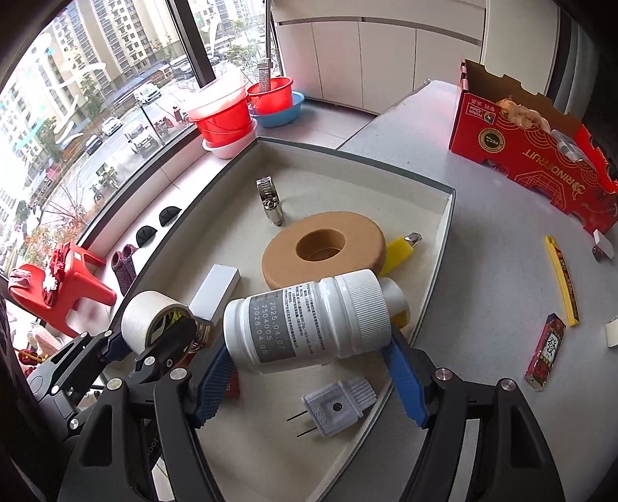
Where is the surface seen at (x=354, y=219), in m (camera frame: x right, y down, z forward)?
(0.032, -0.033, 0.173)

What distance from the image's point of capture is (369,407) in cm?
12.8

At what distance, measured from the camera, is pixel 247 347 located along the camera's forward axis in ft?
0.295

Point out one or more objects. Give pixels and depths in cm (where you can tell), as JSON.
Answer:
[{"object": "white pill bottle", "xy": [309, 317], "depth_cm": 9.3}, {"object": "small red box", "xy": [544, 351]}, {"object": "tape roll", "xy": [145, 322], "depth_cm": 11.6}, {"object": "yellow strip", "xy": [561, 278]}, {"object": "red fruit carton", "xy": [533, 153]}, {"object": "white plug", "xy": [335, 405], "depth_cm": 12.6}]

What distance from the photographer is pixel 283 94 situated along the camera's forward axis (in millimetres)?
1096

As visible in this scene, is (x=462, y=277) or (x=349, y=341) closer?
(x=349, y=341)

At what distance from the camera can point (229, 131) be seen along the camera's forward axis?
3.368 feet

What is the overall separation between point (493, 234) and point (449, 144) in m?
0.132

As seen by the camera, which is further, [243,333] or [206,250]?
[206,250]

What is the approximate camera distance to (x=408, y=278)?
0.171 meters

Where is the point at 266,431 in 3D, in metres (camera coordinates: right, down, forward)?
(-0.031, 0.116, 0.133)

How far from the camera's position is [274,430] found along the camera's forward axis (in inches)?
5.24

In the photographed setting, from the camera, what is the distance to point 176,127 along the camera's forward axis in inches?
43.49

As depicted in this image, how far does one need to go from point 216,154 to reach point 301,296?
1.327m

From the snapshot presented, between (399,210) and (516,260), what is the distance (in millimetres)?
131

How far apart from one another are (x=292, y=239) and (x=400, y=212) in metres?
0.101

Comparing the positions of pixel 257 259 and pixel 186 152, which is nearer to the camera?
pixel 257 259

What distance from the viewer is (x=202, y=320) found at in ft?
0.500
